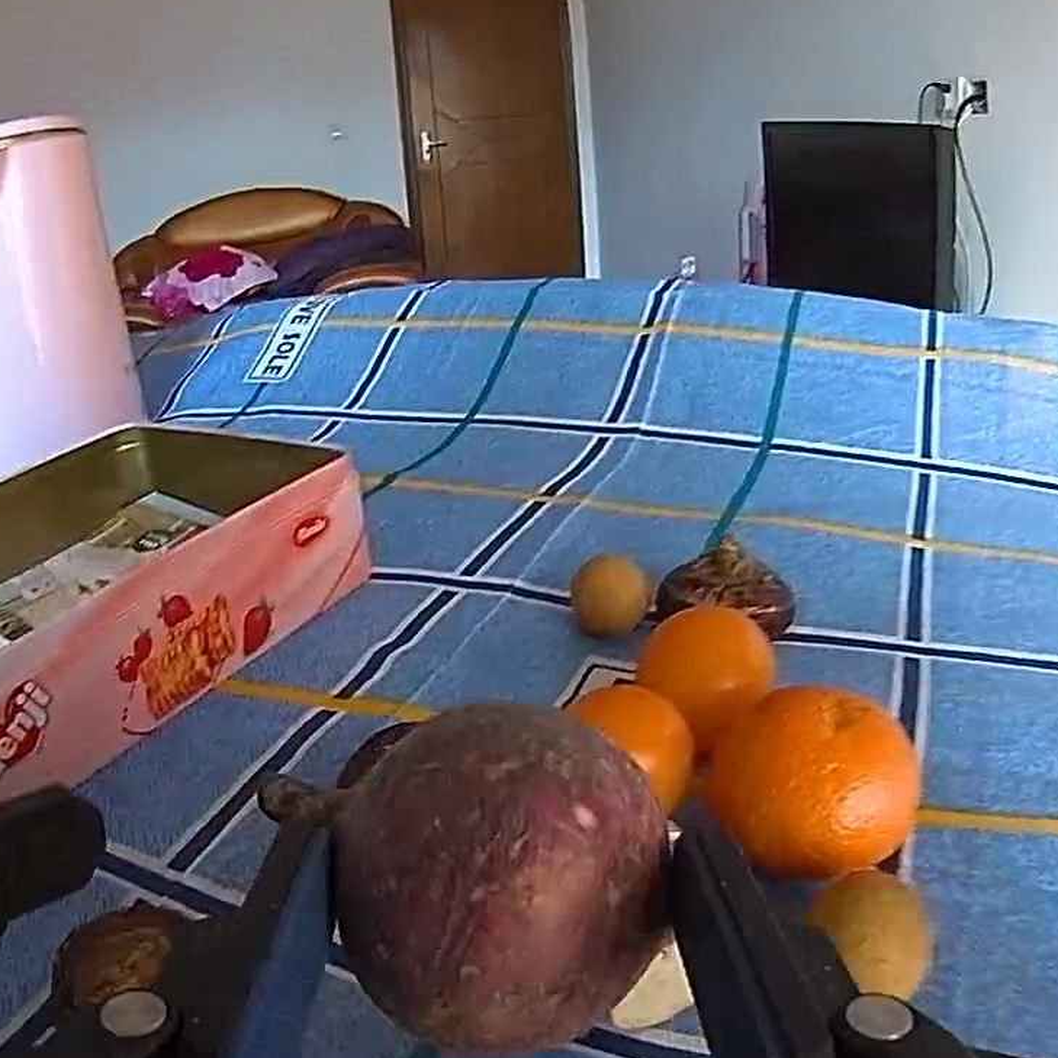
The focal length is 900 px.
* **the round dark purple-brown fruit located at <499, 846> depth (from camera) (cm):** 10.2
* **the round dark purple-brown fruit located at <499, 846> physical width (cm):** 4.1
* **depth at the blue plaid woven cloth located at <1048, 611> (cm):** 26.7
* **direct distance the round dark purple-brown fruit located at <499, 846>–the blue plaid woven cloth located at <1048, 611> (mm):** 253
